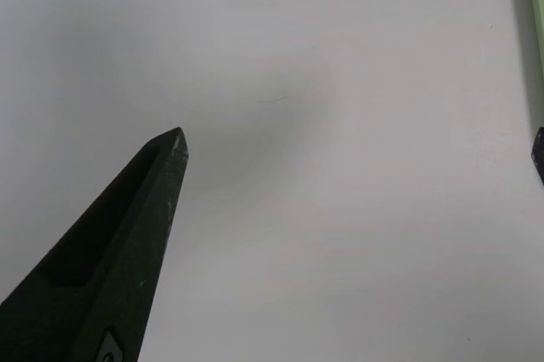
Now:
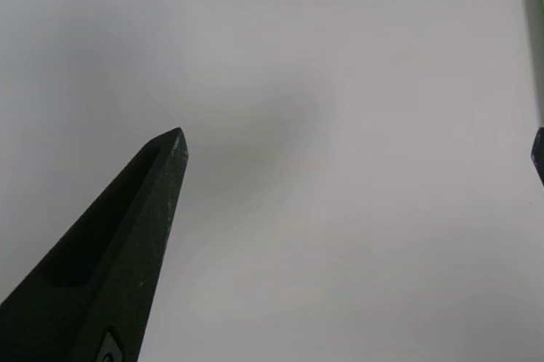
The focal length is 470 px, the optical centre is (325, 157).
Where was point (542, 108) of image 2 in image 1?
[532, 107]
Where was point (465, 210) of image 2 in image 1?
[454, 215]
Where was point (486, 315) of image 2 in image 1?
[477, 321]
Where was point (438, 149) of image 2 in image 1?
[424, 152]
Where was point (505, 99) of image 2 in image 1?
[493, 98]
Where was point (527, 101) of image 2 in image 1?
[516, 100]
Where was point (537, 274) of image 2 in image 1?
[528, 278]
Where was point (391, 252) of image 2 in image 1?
[378, 260]
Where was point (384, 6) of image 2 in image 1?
[366, 3]
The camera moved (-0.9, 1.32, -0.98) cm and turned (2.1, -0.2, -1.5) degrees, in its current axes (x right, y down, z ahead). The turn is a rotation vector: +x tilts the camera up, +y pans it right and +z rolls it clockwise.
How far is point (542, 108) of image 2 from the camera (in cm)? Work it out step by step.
Match in image 1: (532, 107)
Lens distortion: small
Corrected for the turn = (532, 107) rotated by (-2.1, 0.2, 1.5) degrees = (534, 130)
Shift in y = 130 - 108 = 22 px
Pixels from centre = 130 - 157 = -27 px
Depth = (focal length * move down - pixels from centre * move ahead) / shift = (470 * 1.32 - (-27) * (-0.98)) / 22 = (620.4 - 26.46) / 22 = 593.94 / 22 = 27.0 cm
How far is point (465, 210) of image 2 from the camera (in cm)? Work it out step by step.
Match in image 1: (454, 215)
Lens distortion: small
Corrected for the turn = (454, 215) rotated by (-2.1, 0.2, 1.5) degrees = (455, 236)
Shift in y = 236 - 210 = 26 px
Pixels from centre = 236 - 157 = 79 px
Depth = (focal length * move down - pixels from centre * move ahead) / shift = (470 * 1.32 - 79 * (-0.98)) / 26 = (620.4 - (-77.42)) / 26 = 697.82 / 26 = 26.8 cm
